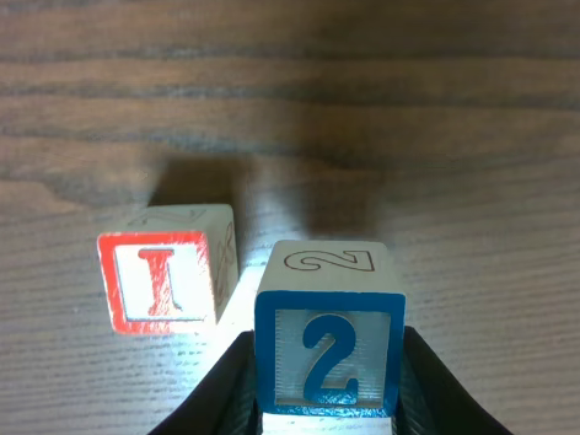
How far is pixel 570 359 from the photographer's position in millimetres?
139

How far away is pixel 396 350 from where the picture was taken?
0.080 metres

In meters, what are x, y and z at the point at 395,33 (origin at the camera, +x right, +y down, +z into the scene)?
(0.032, -0.055, 0.117)

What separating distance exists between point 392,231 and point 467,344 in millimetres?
52

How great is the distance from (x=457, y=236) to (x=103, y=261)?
0.109 meters

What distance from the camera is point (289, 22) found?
11.9 cm

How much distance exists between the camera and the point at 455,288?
5.37 inches

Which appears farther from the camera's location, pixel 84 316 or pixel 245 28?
pixel 84 316

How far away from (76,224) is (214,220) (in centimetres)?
5.7

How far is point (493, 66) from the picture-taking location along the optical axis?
0.117 m

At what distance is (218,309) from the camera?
115mm

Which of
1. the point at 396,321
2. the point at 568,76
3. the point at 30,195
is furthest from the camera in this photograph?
the point at 30,195

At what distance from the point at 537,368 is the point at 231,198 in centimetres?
12.8

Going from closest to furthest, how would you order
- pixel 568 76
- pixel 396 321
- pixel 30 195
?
pixel 396 321 → pixel 568 76 → pixel 30 195

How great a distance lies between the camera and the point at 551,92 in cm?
11.7

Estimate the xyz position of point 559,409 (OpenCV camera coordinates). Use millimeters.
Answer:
(104, 74, 145)

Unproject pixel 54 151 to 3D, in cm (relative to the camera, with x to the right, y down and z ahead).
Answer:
(-7.7, -2.2, 13.6)

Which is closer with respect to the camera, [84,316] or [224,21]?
[224,21]

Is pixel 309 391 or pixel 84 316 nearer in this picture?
pixel 309 391

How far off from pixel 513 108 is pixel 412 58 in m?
0.036

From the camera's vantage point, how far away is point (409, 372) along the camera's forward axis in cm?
7.2

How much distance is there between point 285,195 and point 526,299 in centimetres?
9.3

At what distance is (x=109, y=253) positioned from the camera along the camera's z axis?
110 millimetres
